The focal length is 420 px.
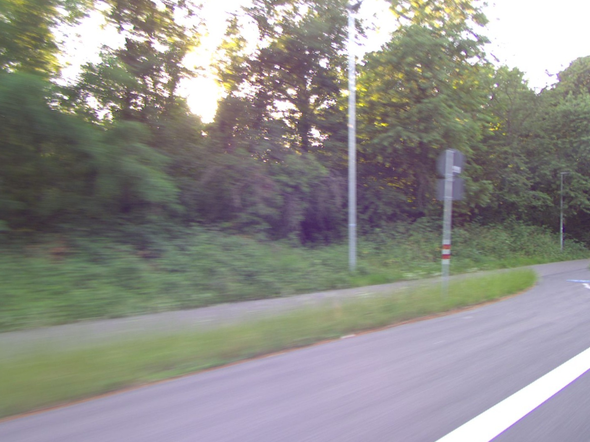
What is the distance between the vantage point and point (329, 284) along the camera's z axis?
38.4 feet

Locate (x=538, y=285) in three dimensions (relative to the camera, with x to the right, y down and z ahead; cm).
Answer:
(701, 179, 1221)

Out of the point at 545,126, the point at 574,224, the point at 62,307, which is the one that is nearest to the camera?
the point at 62,307

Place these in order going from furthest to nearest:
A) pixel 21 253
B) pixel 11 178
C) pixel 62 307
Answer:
pixel 11 178, pixel 21 253, pixel 62 307

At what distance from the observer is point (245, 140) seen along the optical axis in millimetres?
15020

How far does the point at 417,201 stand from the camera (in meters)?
21.8

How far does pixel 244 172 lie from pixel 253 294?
6.17 metres

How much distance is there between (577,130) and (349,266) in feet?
75.0

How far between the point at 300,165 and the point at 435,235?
7.33 metres

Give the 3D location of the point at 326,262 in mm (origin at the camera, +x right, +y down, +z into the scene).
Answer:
(1041, 1301, 13644)

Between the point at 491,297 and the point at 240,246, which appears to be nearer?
the point at 491,297

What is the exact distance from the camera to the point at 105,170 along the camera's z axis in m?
10.3

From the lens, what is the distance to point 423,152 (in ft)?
67.8

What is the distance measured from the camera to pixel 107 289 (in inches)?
315

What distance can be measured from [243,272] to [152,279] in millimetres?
2425

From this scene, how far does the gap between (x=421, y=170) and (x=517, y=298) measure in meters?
10.8

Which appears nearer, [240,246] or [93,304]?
[93,304]

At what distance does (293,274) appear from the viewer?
35.5 ft

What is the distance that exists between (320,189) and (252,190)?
311cm

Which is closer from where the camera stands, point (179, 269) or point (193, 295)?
point (193, 295)

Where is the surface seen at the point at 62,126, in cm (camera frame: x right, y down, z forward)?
(-533, -208, 940)

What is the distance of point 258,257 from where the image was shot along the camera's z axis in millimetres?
11823

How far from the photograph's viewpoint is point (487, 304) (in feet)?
29.3
